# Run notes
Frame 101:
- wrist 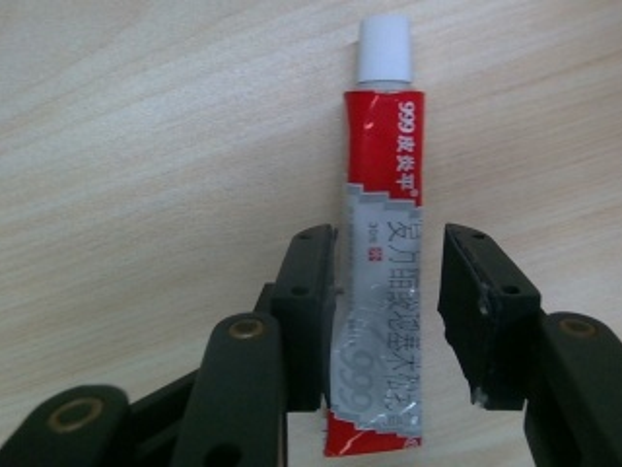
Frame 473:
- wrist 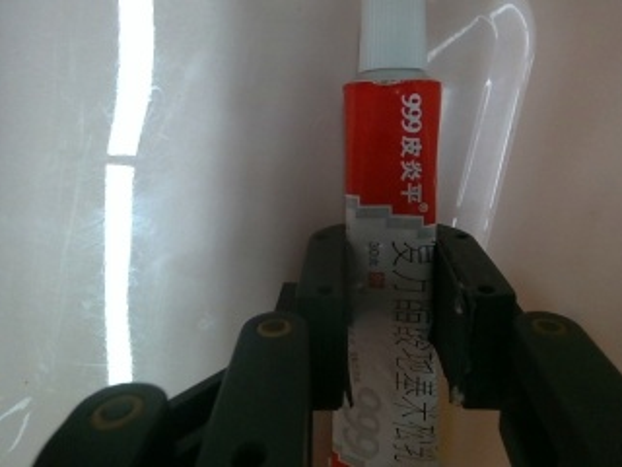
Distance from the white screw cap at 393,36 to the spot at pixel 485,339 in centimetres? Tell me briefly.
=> Best guess: 6.1cm.
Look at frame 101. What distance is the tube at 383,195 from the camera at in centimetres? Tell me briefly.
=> 10.7cm or so.
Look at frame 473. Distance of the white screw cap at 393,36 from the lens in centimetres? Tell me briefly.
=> 8.3cm from the camera.
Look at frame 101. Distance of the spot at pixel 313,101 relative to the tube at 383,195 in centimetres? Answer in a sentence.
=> It comes to 3.5cm.
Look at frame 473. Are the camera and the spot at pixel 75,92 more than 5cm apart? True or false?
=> true
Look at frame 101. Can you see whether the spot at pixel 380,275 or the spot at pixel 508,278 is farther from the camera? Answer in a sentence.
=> I'd go with the spot at pixel 380,275.
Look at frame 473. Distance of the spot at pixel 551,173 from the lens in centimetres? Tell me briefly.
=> Maybe 10.9cm.
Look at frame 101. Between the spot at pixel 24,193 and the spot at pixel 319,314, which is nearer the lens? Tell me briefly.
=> The spot at pixel 319,314.
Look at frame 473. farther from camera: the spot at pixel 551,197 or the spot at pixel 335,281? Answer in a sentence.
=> The spot at pixel 551,197 sits farther back.
